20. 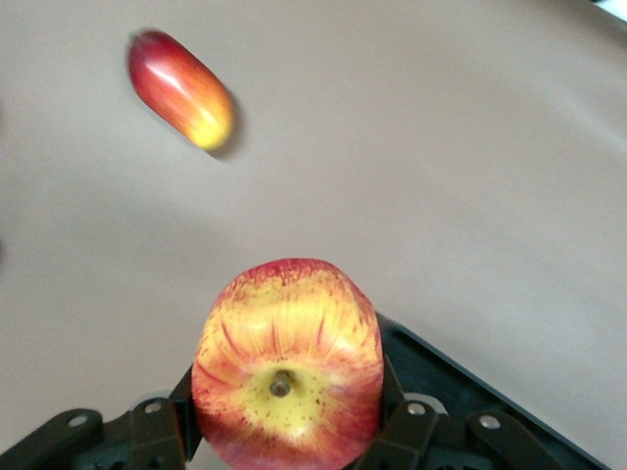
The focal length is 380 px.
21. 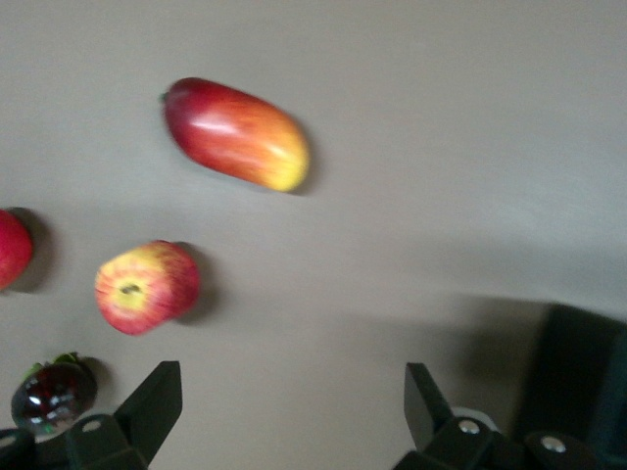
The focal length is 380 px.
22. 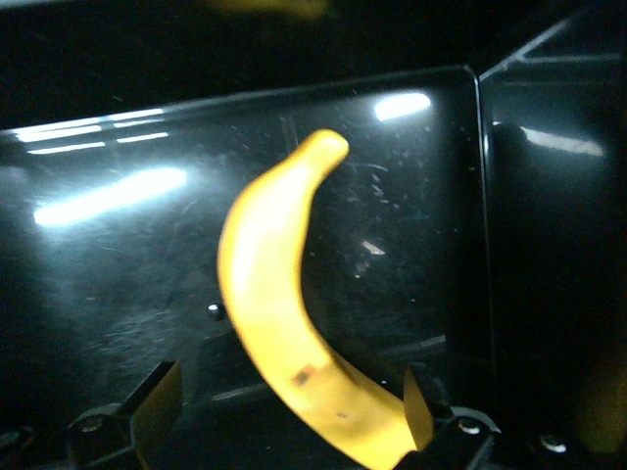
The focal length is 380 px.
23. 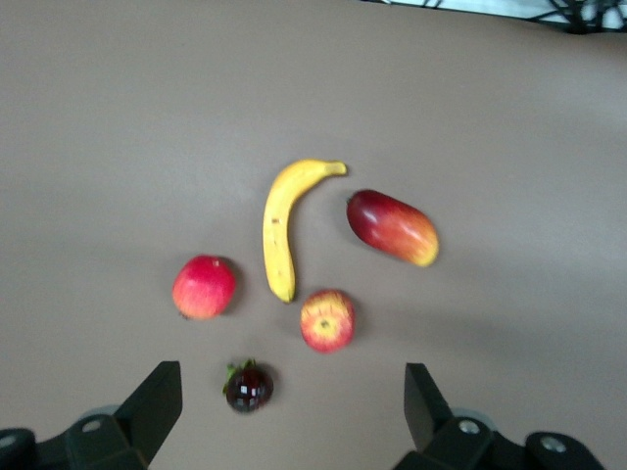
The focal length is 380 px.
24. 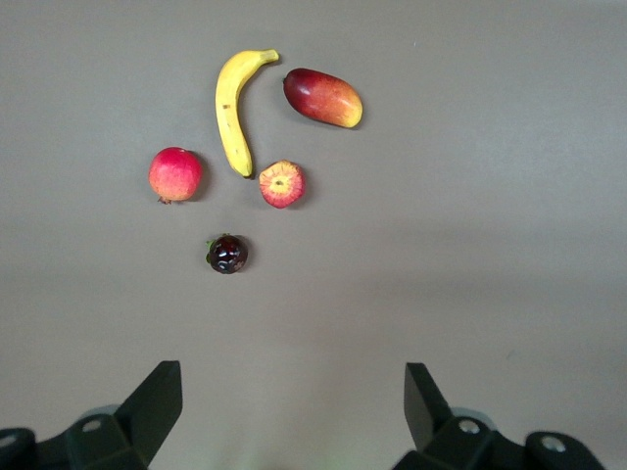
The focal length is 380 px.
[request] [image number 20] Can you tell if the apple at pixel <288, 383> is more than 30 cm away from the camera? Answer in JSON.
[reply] {"value": false}
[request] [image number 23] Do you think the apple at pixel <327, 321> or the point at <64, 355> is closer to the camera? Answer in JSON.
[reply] {"value": "apple at pixel <327, 321>"}
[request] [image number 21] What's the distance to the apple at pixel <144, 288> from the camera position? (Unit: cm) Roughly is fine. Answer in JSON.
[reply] {"value_cm": 28}
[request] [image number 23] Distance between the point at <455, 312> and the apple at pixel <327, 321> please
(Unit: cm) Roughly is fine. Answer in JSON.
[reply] {"value_cm": 17}
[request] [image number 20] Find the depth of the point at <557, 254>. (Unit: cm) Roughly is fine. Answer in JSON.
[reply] {"value_cm": 38}
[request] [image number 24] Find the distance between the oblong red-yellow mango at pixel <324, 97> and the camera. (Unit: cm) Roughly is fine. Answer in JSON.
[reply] {"value_cm": 53}
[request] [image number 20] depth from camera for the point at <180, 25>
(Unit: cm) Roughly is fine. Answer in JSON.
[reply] {"value_cm": 38}
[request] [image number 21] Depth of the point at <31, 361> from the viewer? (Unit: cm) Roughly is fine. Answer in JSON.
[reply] {"value_cm": 36}
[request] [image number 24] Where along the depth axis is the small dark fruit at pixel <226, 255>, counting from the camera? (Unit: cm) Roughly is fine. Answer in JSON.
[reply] {"value_cm": 58}
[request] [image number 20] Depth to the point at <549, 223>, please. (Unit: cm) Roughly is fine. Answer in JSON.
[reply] {"value_cm": 38}
